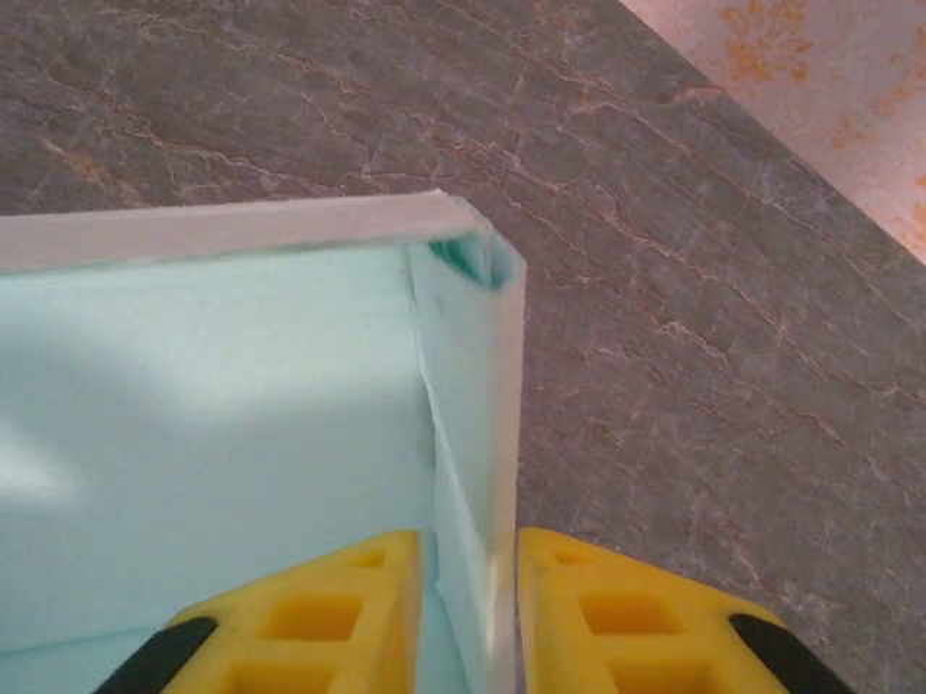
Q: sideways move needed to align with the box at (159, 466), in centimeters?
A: 8.4 cm left.
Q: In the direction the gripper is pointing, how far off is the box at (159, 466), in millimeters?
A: Around 53 mm.
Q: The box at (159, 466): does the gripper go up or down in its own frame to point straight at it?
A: Down.
